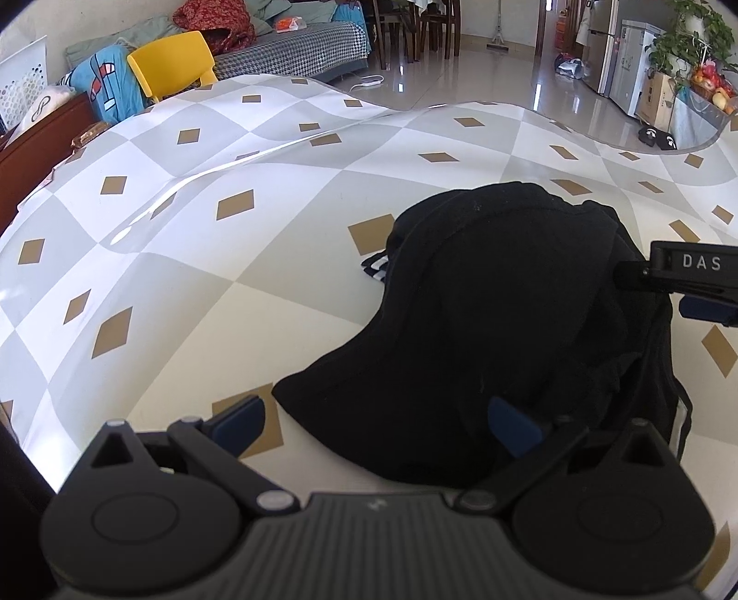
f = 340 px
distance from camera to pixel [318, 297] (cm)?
25.3 cm
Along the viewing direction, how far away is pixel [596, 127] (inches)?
57.5 in
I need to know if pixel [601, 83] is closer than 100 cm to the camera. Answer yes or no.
no
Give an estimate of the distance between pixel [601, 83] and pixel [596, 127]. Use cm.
101.0 cm
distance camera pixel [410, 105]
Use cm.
138.7 cm
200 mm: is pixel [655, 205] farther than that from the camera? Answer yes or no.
yes
